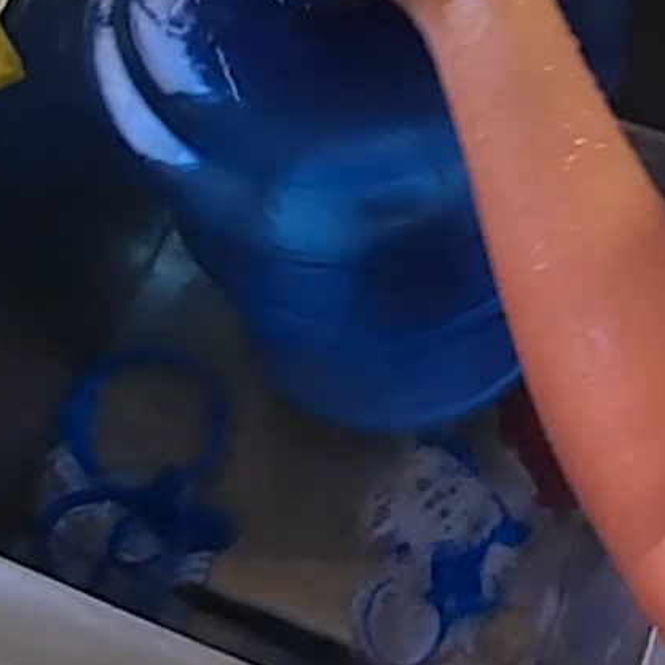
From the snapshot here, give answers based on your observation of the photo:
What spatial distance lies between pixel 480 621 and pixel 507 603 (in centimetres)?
2.5

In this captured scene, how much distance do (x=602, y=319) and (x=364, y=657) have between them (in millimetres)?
515

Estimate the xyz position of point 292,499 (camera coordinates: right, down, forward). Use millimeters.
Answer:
(-31, 134, 815)

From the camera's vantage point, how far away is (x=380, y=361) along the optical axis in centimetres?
68.7

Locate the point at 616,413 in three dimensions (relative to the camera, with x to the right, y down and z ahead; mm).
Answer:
(90, 25, 304)

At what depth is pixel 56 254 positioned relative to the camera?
0.853 meters

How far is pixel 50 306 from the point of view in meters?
0.861

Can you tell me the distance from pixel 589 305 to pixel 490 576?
50.8cm

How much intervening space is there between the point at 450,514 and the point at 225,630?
197 mm

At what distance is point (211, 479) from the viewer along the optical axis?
82.1 cm

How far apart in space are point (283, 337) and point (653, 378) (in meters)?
0.403

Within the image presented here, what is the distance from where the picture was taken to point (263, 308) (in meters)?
0.682

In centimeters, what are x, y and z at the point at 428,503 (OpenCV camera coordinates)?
(7.9, 13.7, 80.5)

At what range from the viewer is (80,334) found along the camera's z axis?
0.867m

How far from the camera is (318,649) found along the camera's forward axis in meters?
0.757

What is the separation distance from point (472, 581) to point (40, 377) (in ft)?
1.321

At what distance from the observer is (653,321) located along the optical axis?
1.017 feet

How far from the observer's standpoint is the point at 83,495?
32.19 inches
